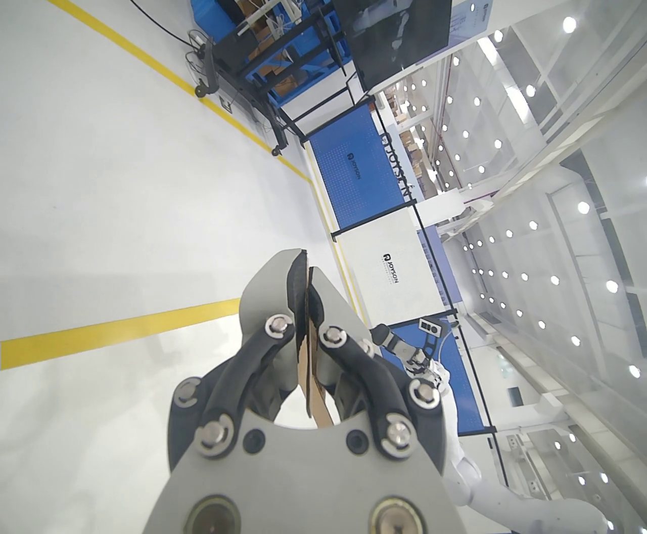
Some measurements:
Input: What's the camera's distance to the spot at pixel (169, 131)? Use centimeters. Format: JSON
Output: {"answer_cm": 128.1}
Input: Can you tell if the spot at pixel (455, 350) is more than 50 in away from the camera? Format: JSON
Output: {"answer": true}
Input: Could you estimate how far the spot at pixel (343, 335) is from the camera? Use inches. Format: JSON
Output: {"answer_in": 3.4}
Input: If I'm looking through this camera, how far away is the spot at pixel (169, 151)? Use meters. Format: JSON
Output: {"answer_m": 1.236}
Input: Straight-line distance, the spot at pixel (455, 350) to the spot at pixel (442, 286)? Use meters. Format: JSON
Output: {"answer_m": 0.767}
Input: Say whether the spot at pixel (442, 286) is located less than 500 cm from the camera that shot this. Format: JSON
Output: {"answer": true}
